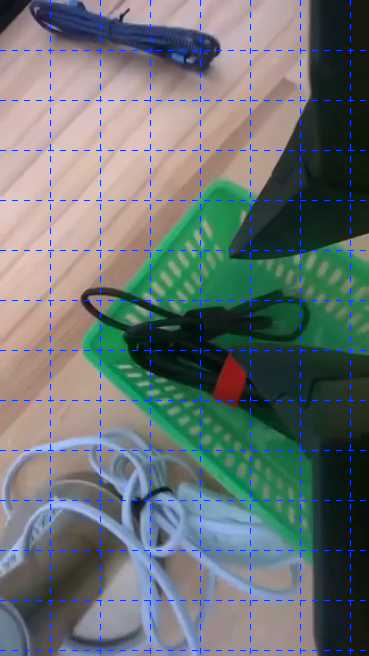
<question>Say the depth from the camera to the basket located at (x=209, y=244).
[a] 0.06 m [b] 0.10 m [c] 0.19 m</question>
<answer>[c] 0.19 m</answer>
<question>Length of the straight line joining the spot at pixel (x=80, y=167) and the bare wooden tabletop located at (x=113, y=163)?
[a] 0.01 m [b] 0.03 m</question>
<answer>[b] 0.03 m</answer>
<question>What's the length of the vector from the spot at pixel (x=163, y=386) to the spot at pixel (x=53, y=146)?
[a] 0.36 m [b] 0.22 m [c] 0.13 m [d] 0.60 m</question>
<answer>[b] 0.22 m</answer>
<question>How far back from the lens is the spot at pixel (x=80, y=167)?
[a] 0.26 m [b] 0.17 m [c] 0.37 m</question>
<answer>[a] 0.26 m</answer>
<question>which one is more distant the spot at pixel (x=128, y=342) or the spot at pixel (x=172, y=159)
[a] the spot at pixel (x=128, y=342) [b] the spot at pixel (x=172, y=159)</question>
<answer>[b] the spot at pixel (x=172, y=159)</answer>
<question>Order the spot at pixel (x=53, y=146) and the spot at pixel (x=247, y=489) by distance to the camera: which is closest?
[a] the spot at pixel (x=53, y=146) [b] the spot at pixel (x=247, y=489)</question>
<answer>[b] the spot at pixel (x=247, y=489)</answer>
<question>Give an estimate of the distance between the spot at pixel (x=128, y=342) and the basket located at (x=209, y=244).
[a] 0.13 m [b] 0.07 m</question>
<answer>[b] 0.07 m</answer>
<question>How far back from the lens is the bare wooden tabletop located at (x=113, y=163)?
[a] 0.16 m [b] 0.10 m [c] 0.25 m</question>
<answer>[c] 0.25 m</answer>
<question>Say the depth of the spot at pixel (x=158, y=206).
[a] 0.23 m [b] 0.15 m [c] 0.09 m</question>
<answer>[a] 0.23 m</answer>
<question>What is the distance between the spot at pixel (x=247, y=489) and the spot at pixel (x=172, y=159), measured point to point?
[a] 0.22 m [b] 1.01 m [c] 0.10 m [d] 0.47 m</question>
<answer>[a] 0.22 m</answer>
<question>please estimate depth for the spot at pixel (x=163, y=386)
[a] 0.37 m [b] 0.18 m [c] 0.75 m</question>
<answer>[b] 0.18 m</answer>
